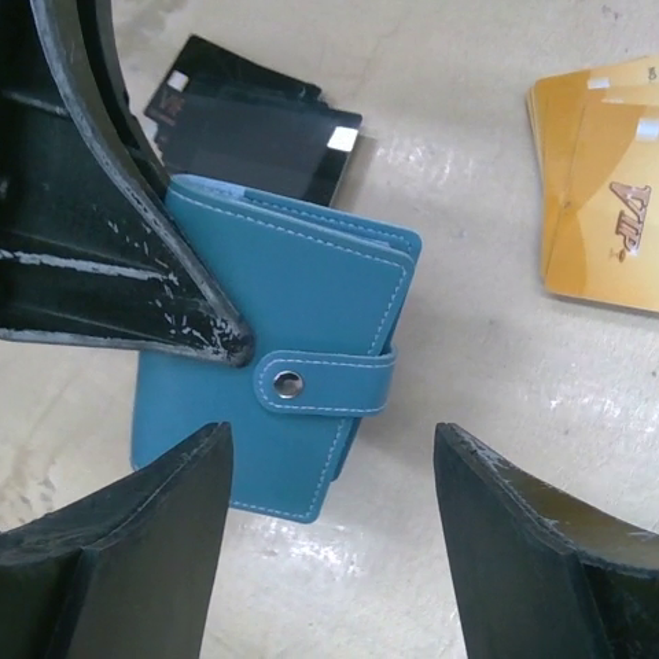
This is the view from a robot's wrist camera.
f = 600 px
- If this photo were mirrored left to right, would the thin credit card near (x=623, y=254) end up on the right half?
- no
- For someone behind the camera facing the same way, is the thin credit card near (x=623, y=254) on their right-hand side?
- yes
